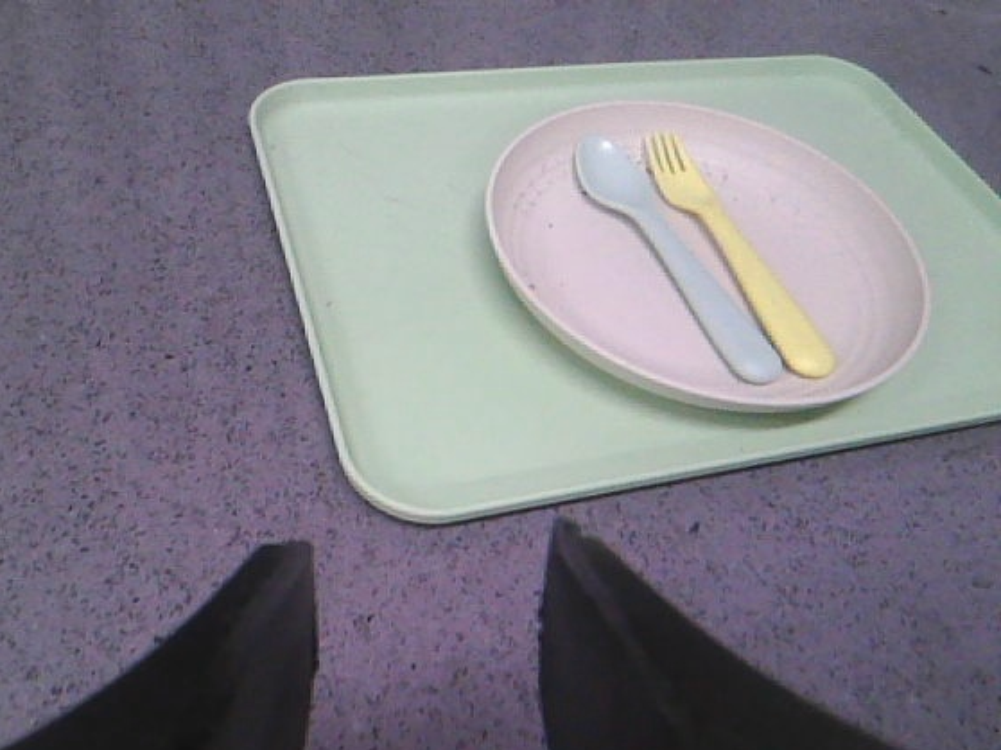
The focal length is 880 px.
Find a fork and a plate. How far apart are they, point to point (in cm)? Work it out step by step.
Fork: pixel (680, 180), depth ≈ 44.7 cm
Plate: pixel (576, 261), depth ≈ 40.7 cm
Difference across the image ≈ 7.5 cm
Depth difference = 44.7 − 40.7 = 4.0 cm
Straight-line distance = √(difference across the image² + depth difference²) = √(7.5² + 4.0²) = 8.5 cm
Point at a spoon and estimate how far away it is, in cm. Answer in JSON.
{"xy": [609, 171], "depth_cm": 43.6}
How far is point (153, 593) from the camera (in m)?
0.289
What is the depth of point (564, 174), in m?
0.439
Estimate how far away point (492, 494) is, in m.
0.325
